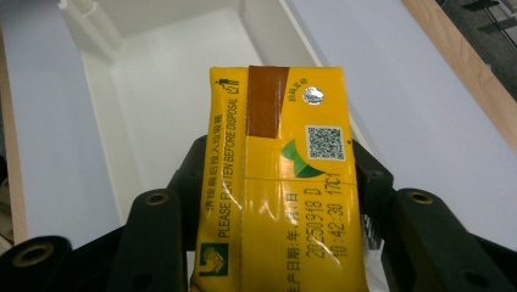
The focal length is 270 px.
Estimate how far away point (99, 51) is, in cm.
29.0
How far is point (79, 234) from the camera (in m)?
0.25
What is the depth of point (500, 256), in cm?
6.2
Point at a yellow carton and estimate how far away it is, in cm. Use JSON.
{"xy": [278, 235], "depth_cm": 7.1}
